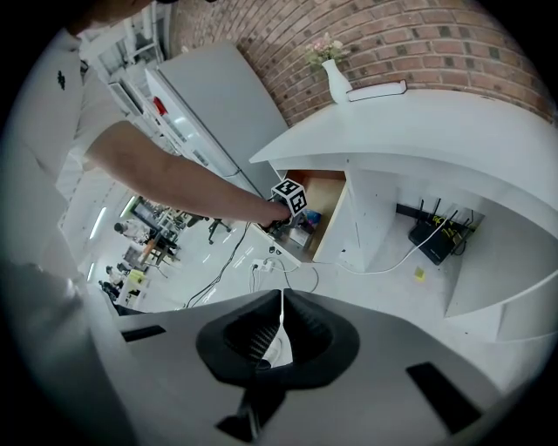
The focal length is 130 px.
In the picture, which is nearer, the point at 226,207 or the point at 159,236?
the point at 226,207

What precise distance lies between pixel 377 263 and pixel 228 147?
47.27 inches

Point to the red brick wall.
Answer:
(418,43)

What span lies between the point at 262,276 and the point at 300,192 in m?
0.994

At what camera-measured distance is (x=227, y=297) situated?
1165 millimetres

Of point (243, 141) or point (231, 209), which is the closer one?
point (231, 209)

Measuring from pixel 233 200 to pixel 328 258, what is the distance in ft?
1.026

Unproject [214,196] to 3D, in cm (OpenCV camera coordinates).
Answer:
(-13.2, -4.8, 24.2)

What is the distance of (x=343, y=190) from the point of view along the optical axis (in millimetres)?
329

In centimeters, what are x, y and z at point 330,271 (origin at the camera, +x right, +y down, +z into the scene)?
(34.3, 35.5, 86.3)

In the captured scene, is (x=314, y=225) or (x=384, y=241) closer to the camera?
(x=314, y=225)

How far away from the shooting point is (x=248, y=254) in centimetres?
139.1

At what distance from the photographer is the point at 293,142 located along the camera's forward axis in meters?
0.361

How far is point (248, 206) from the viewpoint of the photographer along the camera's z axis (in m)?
0.291

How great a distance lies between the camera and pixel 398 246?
0.690 metres

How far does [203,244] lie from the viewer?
2103 mm

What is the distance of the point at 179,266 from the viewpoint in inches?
84.99

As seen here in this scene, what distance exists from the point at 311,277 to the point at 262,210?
2.581 feet
